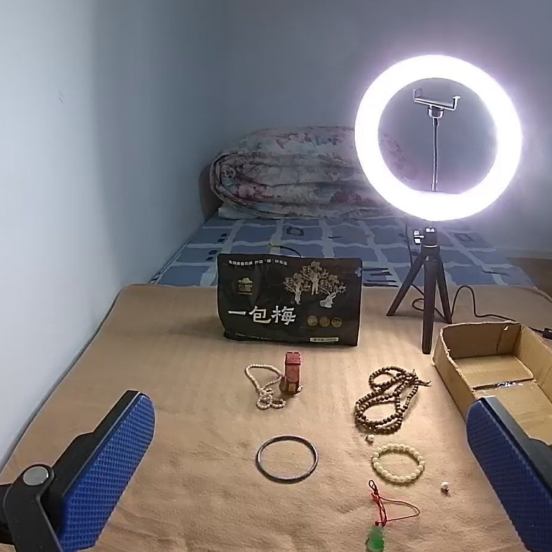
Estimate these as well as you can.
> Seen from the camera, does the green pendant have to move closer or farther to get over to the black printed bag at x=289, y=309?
farther
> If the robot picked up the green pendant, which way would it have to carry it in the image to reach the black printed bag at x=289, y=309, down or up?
up
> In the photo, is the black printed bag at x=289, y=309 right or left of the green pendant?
left
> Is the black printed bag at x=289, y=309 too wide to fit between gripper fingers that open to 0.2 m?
No.
